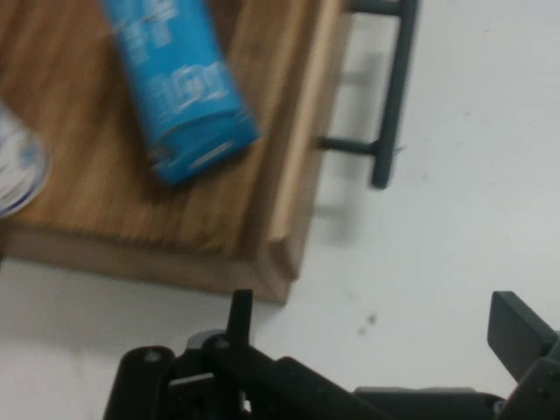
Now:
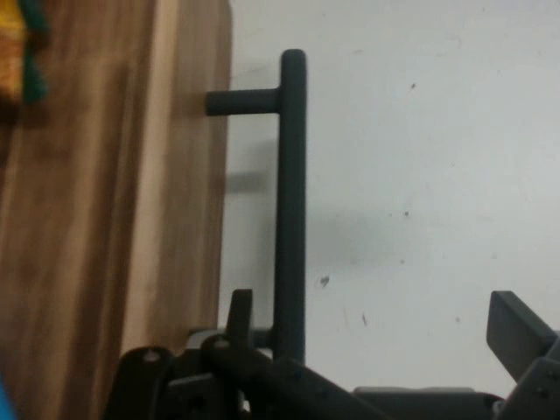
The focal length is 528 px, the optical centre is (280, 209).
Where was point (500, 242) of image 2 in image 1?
[526, 138]
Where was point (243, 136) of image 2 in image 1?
[348, 46]
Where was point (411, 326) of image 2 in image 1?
[453, 184]
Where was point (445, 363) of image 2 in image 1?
[474, 209]
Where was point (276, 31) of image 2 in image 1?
out of view
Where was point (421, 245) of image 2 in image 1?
[469, 133]
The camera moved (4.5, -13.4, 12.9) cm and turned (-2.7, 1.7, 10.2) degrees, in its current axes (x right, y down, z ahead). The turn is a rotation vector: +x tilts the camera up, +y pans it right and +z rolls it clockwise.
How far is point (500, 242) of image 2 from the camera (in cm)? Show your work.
Match in image 1: (526, 138)
Lens distortion: small
Without the rotation = (526, 138) rotated by (2.7, -1.7, -10.2) degrees = (491, 73)
Parallax in y = 73 - 242 = -169 px
Pixels from centre = 73 - 209 = -136 px
Depth = (focal length * move down - pixels from centre * move ahead) / parallax = (528 * (-13.4) - (-136) * 12.9) / (-169) = (-7075.2 - (-1754.4)) / (-169) = -5320.8 / (-169) = 31.5 cm
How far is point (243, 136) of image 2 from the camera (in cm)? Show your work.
Match in image 1: (348, 46)
Lens distortion: small
Without the rotation = (348, 46) rotated by (2.7, -1.7, -10.2) degrees = (301, 11)
Parallax in y = 11 - 136 = -125 px
Pixels from centre = 11 - 209 = -198 px
Depth = (focal length * move down - pixels from centre * move ahead) / parallax = (528 * (-13.4) - (-198) * 12.9) / (-125) = (-7075.2 - (-2554.2)) / (-125) = -4521 / (-125) = 36.2 cm
